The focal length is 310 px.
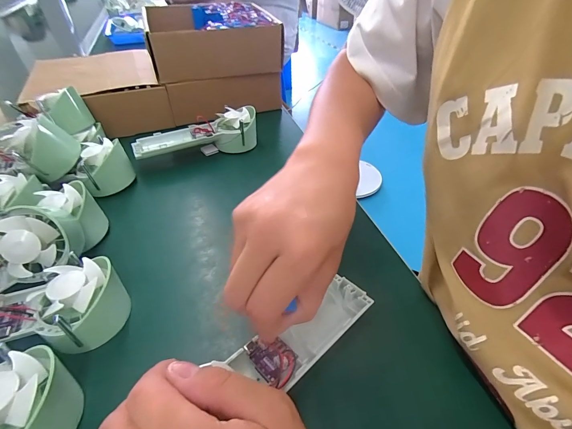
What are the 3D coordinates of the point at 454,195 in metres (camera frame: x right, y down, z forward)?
(0.122, -0.014, 0.225)

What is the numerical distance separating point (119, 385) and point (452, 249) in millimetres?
265

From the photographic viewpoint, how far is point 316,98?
0.313 metres

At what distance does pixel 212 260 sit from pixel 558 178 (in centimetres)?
27.4

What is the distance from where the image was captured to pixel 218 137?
441mm

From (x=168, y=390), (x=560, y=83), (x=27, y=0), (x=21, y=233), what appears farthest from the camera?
(x=27, y=0)

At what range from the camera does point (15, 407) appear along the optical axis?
17.3 centimetres

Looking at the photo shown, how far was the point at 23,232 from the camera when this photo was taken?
0.780ft

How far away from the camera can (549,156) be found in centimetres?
18.7

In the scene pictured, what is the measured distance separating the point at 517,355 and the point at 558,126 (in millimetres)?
146

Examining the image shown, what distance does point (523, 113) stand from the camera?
18.5cm

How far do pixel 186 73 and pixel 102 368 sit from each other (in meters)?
0.410

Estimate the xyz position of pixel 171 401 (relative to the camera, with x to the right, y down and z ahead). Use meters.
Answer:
(-0.054, 0.089, 0.147)

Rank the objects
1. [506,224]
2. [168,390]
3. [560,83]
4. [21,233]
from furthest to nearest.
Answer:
[21,233]
[506,224]
[560,83]
[168,390]

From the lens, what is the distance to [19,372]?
0.184m

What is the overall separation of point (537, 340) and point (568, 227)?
2.95 inches

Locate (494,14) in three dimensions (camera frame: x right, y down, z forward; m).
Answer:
(0.126, -0.121, 0.187)

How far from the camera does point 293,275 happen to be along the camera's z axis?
0.171 m

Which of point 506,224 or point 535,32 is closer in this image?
point 535,32

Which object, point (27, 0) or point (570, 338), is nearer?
point (570, 338)

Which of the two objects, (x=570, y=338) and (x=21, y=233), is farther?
(x=21, y=233)

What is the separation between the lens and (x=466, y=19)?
0.667 ft

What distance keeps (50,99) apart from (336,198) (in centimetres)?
40.6
